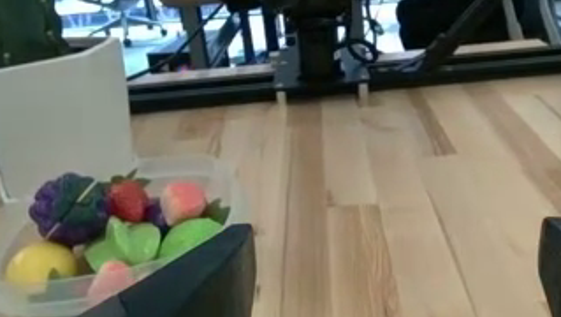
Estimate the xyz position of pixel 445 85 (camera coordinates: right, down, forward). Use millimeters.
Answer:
(223, -98, 746)

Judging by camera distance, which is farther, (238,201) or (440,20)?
(440,20)

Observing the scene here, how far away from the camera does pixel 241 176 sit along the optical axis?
0.562 meters

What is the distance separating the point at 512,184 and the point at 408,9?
2.048 meters

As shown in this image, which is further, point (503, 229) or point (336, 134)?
point (336, 134)

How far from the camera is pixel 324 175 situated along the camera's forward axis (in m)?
0.543

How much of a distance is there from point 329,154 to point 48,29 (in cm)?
28.1

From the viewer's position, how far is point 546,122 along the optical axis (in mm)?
593

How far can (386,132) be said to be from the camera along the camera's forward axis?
0.620 meters

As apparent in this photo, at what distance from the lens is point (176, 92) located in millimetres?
802

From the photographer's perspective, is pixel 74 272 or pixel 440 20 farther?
pixel 440 20

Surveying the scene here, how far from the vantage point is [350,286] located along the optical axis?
38.7 centimetres

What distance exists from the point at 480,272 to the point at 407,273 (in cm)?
5.0

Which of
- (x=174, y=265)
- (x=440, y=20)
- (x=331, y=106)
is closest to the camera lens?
(x=174, y=265)

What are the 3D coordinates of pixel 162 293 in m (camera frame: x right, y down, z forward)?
(-0.015, 0.018, 0.077)

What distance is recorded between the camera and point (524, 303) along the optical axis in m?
0.345

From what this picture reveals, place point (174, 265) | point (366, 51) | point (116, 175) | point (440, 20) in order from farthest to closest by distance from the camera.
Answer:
1. point (440, 20)
2. point (366, 51)
3. point (116, 175)
4. point (174, 265)

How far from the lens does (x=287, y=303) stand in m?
0.380

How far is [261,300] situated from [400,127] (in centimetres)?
30.8

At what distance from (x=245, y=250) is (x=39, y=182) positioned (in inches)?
18.31

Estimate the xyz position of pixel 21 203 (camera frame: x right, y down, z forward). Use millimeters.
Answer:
(-224, 39, 524)

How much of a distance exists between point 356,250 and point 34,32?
0.324 metres

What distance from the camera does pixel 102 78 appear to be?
20.29 inches
